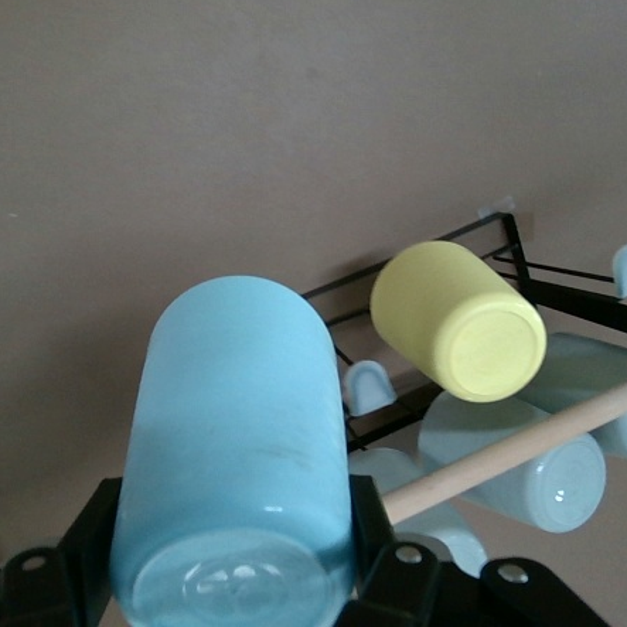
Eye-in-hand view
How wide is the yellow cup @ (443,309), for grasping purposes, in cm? 6.0
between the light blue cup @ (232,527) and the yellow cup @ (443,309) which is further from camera yellow cup
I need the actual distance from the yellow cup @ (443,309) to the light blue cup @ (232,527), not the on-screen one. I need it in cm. 17.9
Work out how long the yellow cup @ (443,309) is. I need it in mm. 99
